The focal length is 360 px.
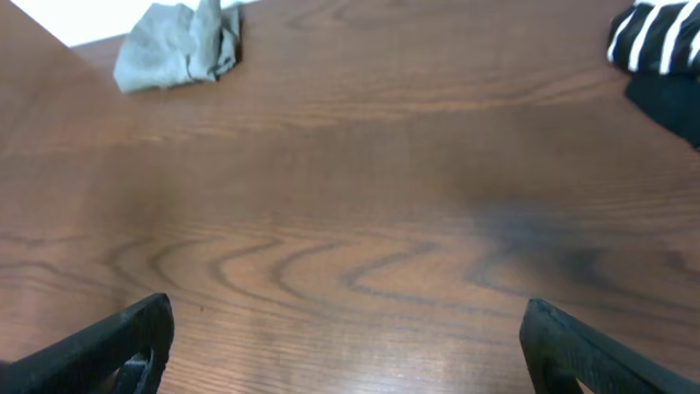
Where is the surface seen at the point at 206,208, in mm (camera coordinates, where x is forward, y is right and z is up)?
(531, -210, -20)

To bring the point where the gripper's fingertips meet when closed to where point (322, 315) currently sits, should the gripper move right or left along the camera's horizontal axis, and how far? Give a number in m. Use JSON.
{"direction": "left", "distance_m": 0.028}

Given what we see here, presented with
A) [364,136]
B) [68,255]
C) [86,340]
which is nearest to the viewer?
[86,340]

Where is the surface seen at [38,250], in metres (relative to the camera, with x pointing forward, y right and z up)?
(0.620, -0.543, -0.097)

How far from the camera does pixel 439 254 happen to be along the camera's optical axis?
390mm

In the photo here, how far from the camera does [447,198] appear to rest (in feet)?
1.36

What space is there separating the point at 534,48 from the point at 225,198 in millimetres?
476

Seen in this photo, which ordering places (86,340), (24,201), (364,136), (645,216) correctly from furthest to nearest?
(24,201), (364,136), (645,216), (86,340)

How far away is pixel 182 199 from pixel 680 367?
60.9 centimetres

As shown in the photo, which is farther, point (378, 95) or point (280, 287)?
point (378, 95)

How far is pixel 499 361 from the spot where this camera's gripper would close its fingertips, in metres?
0.30

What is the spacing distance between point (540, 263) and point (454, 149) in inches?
6.46

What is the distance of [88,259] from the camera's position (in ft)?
1.86

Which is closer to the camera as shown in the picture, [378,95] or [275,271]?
[275,271]

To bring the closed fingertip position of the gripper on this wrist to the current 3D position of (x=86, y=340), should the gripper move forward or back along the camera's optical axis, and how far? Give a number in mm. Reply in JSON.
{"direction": "back", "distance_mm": 28}

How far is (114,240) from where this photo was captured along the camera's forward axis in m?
0.57

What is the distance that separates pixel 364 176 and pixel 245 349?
0.835ft

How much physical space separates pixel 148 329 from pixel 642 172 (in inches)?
17.60

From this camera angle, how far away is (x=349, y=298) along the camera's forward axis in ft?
1.31

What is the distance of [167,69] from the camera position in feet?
2.19

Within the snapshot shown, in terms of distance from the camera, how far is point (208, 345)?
1.418 feet

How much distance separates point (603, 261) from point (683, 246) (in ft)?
0.21

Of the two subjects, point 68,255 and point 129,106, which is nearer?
point 68,255

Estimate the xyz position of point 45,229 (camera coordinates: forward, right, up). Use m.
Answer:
(0.639, -0.548, -0.062)

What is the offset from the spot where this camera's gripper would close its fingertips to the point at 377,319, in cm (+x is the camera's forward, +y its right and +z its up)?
(28.6, 3.4, -9.8)

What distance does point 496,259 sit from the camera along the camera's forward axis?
36.8cm

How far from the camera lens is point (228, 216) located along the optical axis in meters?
0.51
